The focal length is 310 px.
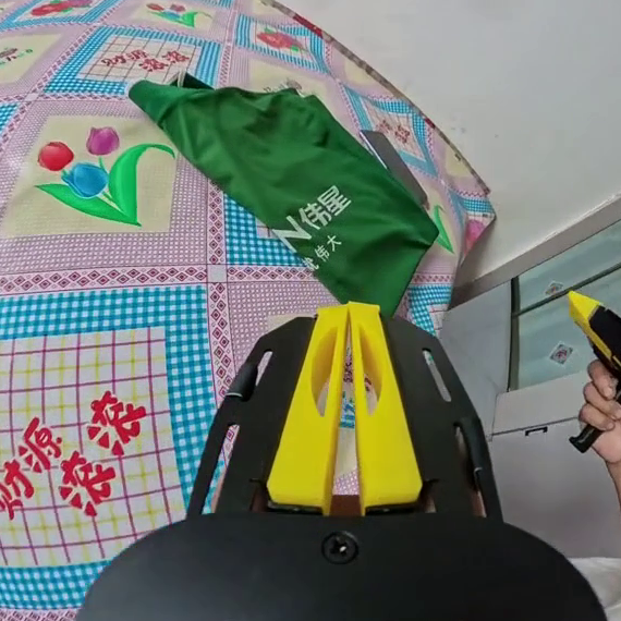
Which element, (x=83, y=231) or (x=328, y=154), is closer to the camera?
(x=83, y=231)

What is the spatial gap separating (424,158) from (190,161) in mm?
610

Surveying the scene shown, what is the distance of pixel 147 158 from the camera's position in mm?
322

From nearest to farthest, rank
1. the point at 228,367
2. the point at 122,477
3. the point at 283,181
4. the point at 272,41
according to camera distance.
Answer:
the point at 122,477
the point at 228,367
the point at 283,181
the point at 272,41

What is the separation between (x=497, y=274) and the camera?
0.926 metres

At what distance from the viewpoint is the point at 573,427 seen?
116.8 centimetres

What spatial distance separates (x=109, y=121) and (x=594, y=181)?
3.614ft

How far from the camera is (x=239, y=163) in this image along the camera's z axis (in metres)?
0.361

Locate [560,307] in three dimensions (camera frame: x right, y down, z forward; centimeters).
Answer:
(197.9, -2.3, 192.5)

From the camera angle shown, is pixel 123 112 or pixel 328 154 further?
pixel 328 154

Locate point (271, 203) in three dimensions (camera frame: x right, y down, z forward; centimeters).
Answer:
(-5.1, -13.5, 37.6)

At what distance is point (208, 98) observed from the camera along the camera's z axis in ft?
1.135

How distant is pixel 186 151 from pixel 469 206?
771 millimetres

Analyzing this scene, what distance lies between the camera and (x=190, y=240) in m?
0.316

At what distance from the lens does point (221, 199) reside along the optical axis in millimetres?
358

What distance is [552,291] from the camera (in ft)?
6.862

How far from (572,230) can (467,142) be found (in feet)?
1.387

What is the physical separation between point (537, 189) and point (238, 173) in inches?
33.05

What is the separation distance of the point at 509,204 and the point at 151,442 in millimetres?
1009

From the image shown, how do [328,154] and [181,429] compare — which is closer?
[181,429]

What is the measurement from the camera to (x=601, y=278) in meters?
1.670

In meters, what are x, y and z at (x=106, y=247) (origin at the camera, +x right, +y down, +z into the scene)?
(-0.203, -0.060, 0.266)

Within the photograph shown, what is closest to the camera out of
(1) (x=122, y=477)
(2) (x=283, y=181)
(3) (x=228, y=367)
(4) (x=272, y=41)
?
(1) (x=122, y=477)
